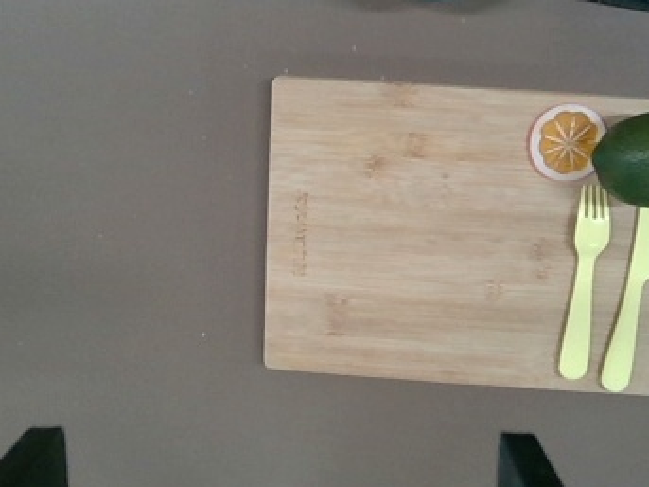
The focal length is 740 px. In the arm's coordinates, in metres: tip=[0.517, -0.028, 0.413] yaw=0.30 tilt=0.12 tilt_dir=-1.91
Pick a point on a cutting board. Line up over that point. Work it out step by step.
Cutting board: pixel (422, 260)
Going straight down, the gripper lands at: (354, 151)
Gap right in the picture ≈ 0.052 m
Gap up in the picture ≈ -0.086 m
Picture right, in the arm's axes = (cos(yaw), sin(yaw)) = (cos(0.30), sin(0.30)) = (0.955, 0.296)
Picture up, in the arm's axes = (-sin(yaw), cos(yaw)) = (-0.296, 0.955)
Move = gap right × picture right + gap up × picture up = 0.052 × (0.955, 0.296) + (-0.086) × (-0.296, 0.955) = (0.075, -0.067) m
New position = tip + move = (0.517, -0.028) + (0.075, -0.067) = (0.592, -0.095) m
Distance to move = √(0.075² + (-0.067)²) = 0.101 m
Lined up already (within 0.02 m)? 0.101 ≥ 0.02, so no
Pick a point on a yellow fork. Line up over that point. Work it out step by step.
Yellow fork: pixel (591, 235)
Going straight down, the gripper lands at: (354, 151)
Gap right in the picture ≈ 0.178 m
Gap up in the picture ≈ -0.063 m
Picture right, in the arm's axes = (cos(yaw), sin(yaw)) = (cos(0.30), sin(0.30)) = (0.955, 0.296)
Picture up, in the arm's axes = (-sin(yaw), cos(yaw)) = (-0.296, 0.955)
Move = gap right × picture right + gap up × picture up = 0.178 × (0.955, 0.296) + (-0.063) × (-0.296, 0.955) = (0.189, -0.007) m
New position = tip + move = (0.517, -0.028) + (0.189, -0.007) = (0.706, -0.035) m
Distance to move = √(0.189² + (-0.007)²) = 0.189 m
Lined up already (within 0.02 m)? 0.189 ≥ 0.02, so no
